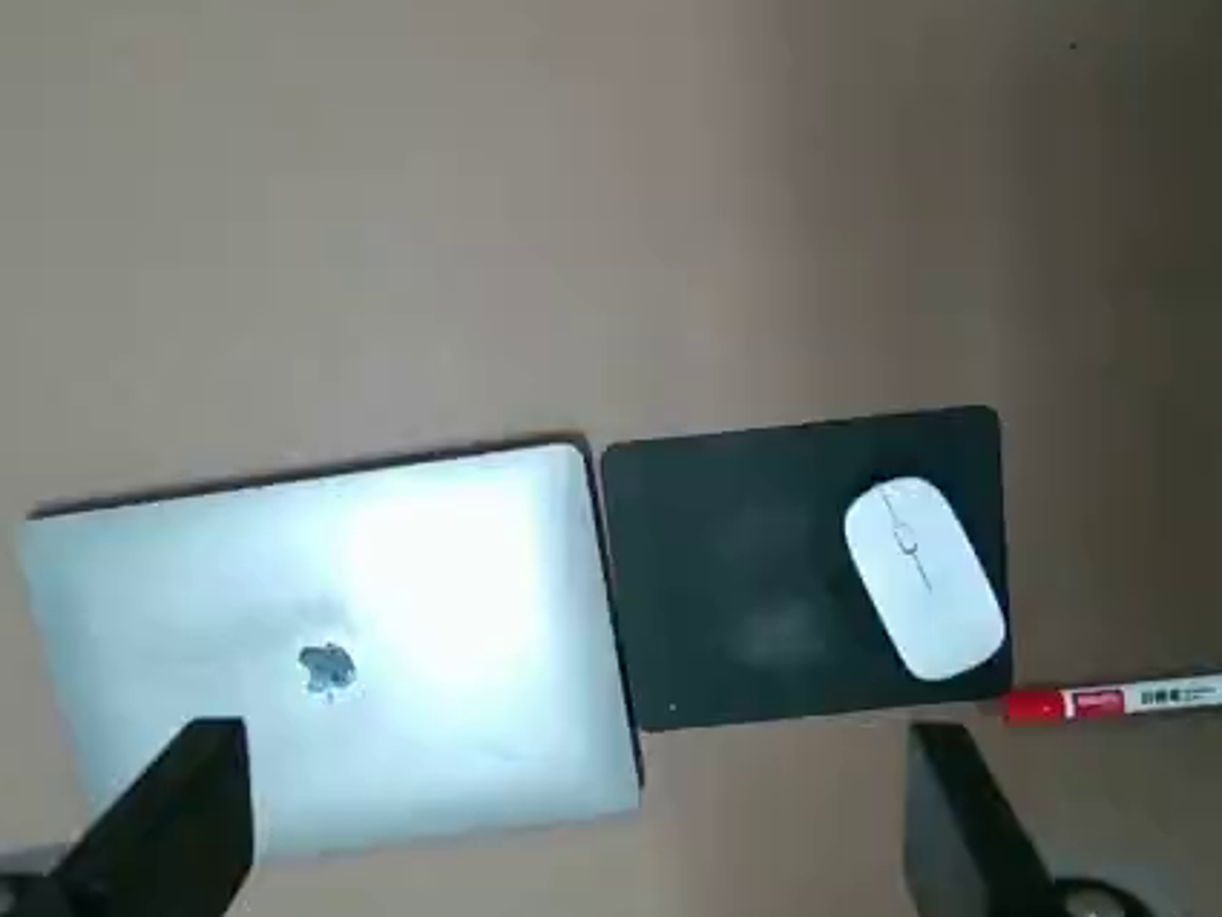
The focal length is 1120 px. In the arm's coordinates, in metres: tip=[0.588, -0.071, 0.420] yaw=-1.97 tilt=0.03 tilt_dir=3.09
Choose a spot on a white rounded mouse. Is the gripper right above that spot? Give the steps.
White rounded mouse: pixel (924, 570)
Going straight down, the gripper lands at: (634, 345)
Offset right in the picture ~ 0.146 m
Offset up in the picture ~ -0.113 m
Picture right, in the arm's axes = (cos(yaw), sin(yaw)) = (cos(-1.97), sin(-1.97)) = (-0.389, -0.921)
Picture up, in the arm's axes = (-sin(yaw), cos(yaw)) = (0.921, -0.389)
Move = offset right * picture right + offset up * picture up = 0.146 * (-0.389, -0.921) + (-0.113) * (0.921, -0.389) = (-0.161, -0.091) m
Goal = tip + move = (0.588, -0.071) + (-0.161, -0.091) = (0.427, -0.162) m
Length of the move = sqrt((-0.161)**2 + (-0.091)**2) = 0.185 m
Lined up (within 0.02 m)? 0.185 >= 0.02, so no
